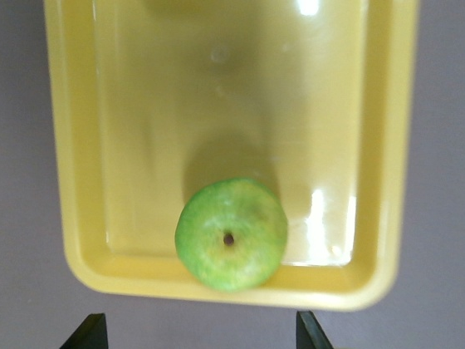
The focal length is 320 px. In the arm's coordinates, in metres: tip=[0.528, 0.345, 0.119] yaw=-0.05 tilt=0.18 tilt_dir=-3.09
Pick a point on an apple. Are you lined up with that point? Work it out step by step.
Apple: at (231, 234)
Going straight down, the gripper lands at: (217, 285)
Gap right in the picture: about 0.009 m
Gap up in the picture: about 0.035 m
Picture right, in the arm's axes = (cos(yaw), sin(yaw)) = (cos(-0.05), sin(-0.05)) = (0.999, -0.050)
Picture up, in the arm's axes = (-sin(yaw), cos(yaw)) = (0.050, 0.999)
Move = gap right * picture right + gap up * picture up = 0.009 * (0.999, -0.050) + 0.035 * (0.050, 0.999) = (0.011, 0.035) m
Goal = tip + move = (0.528, 0.345) + (0.011, 0.035) = (0.539, 0.380) m
Length of the move = sqrt(0.011^2 + 0.035^2) = 0.037 m
Lined up (within 0.02 m)? 0.037 >= 0.02, so no
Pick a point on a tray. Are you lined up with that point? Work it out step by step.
Tray: at (181, 95)
Going straight down, the gripper lands at: (217, 285)
Gap right in the picture: about -0.041 m
Gap up in the picture: about 0.131 m
Picture right, in the arm's axes = (cos(yaw), sin(yaw)) = (cos(-0.05), sin(-0.05)) = (0.999, -0.050)
Picture up, in the arm's axes = (-sin(yaw), cos(yaw)) = (0.050, 0.999)
Move = gap right * picture right + gap up * picture up = -0.041 * (0.999, -0.050) + 0.131 * (0.050, 0.999) = (-0.034, 0.133) m
Goal = tip + move = (0.528, 0.345) + (-0.034, 0.133) = (0.494, 0.478) m
Length of the move = sqrt((-0.034)^2 + 0.133^2) = 0.137 m
Lined up (within 0.02 m)? 0.137 >= 0.02, so no
